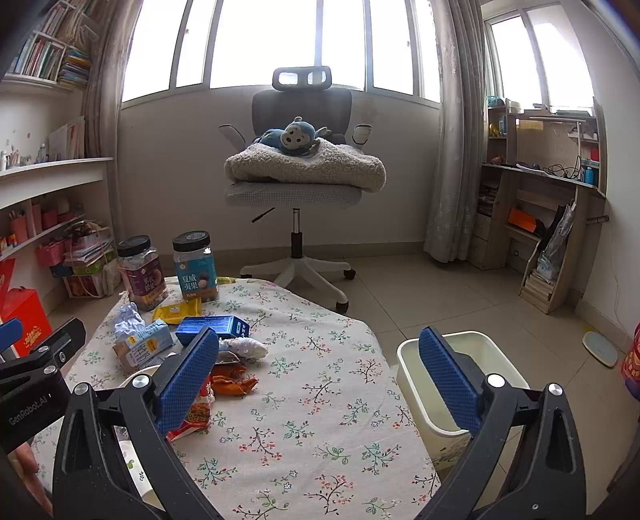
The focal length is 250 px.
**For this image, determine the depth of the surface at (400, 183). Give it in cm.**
About 148.6 centimetres.

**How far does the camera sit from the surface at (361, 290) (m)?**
About 1.175 metres.

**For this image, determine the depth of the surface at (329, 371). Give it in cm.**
About 37.2 centimetres.

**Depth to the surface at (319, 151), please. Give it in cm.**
About 78.2 centimetres.

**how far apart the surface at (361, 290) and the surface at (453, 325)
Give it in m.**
About 0.466 metres.

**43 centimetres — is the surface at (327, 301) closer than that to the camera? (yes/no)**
No.

